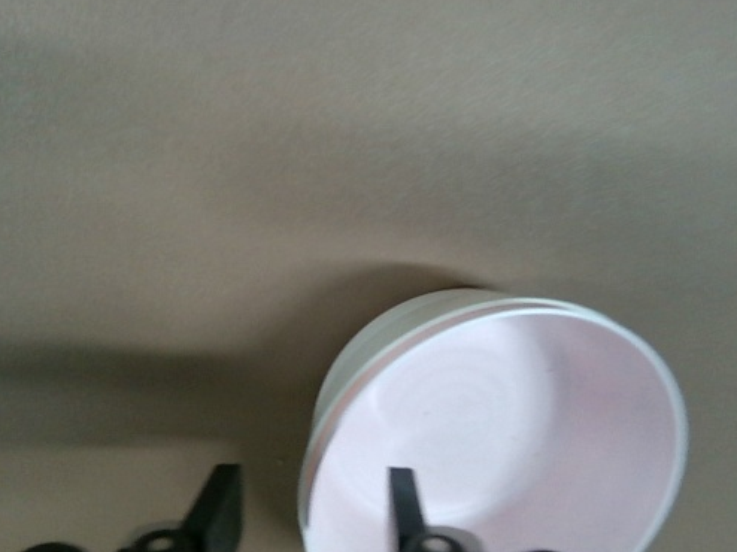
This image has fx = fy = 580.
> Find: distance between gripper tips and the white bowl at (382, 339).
Around 5.6 centimeters to the white bowl at (382, 339).
